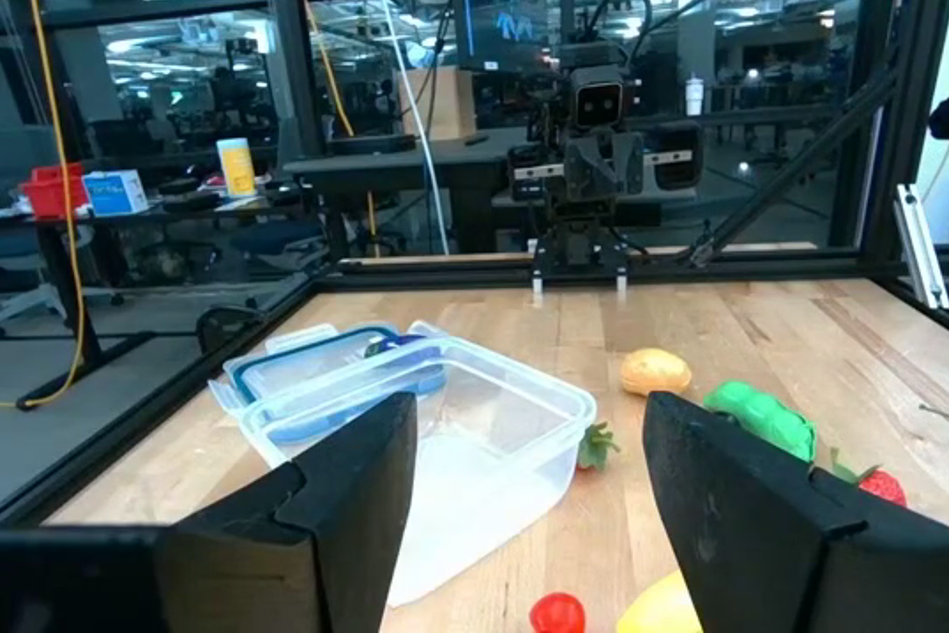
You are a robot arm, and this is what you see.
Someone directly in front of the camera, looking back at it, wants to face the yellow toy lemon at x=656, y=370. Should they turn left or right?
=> left
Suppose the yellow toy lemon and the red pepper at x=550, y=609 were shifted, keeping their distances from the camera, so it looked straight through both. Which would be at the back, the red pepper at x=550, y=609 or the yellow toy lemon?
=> the yellow toy lemon
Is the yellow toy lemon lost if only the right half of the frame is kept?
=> no
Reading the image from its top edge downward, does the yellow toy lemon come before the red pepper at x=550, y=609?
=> yes
